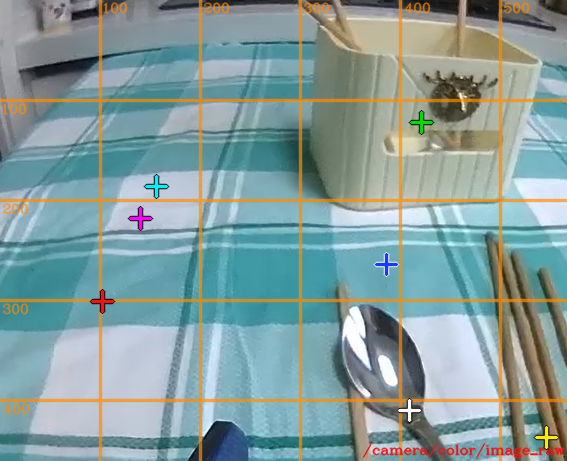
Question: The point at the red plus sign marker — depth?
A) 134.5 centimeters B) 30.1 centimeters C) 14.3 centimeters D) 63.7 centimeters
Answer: B

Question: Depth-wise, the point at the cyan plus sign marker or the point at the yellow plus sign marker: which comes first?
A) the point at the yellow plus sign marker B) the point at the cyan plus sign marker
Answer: A

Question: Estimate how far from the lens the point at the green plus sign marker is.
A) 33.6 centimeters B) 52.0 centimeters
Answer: A

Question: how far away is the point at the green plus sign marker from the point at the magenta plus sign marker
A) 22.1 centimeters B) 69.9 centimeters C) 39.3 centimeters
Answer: A

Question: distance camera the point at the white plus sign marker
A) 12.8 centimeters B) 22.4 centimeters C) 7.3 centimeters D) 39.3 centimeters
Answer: B

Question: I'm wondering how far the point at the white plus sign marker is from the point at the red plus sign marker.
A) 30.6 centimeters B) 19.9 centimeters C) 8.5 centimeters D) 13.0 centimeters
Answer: B

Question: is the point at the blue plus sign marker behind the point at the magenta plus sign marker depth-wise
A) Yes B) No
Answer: B

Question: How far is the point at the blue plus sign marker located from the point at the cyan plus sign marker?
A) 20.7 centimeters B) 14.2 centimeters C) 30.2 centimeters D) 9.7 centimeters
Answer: A

